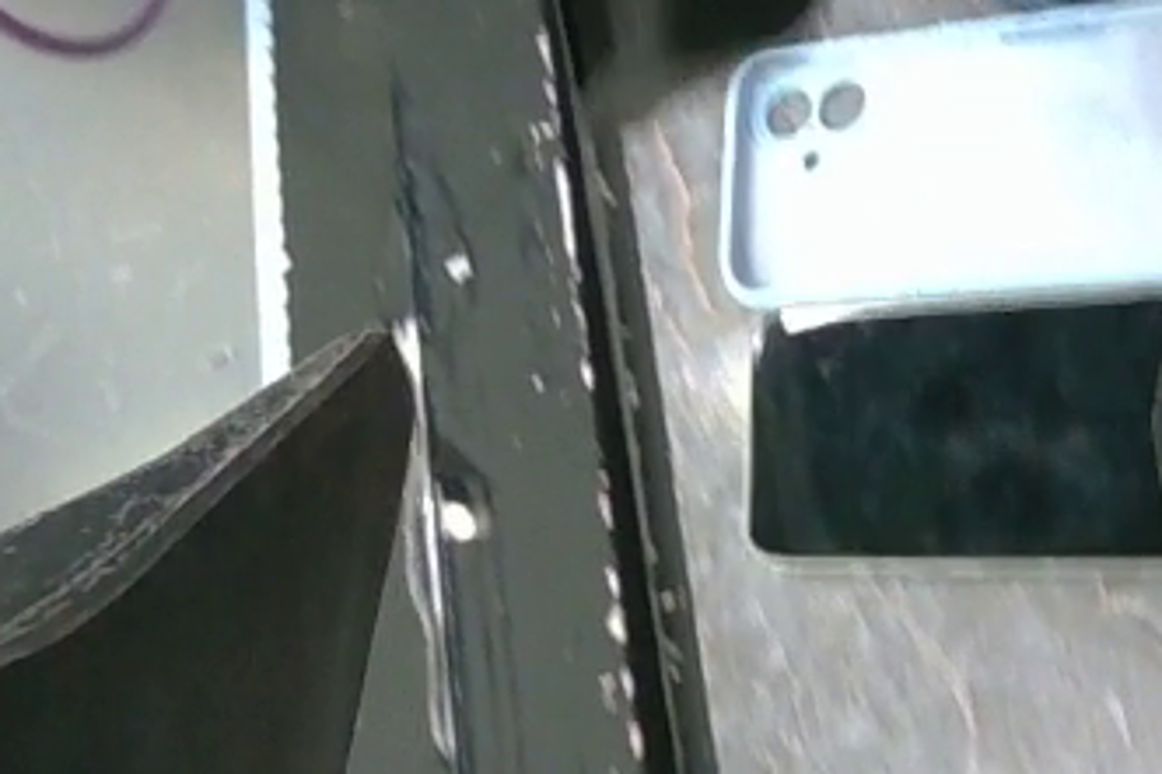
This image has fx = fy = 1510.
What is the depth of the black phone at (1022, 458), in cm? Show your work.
Actual size ≈ 6.3 cm
Opposite edges: (1010, 311), (1030, 555)
Apparent size = √((1030 - 1010)² + (555 - 311)²) = 245 px
Depth = focal length × actual size / apparent size = 1510 × 6.3 / 245 = 38.8 cm
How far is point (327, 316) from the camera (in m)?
0.507
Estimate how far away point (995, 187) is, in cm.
41.5
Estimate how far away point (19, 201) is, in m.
0.595
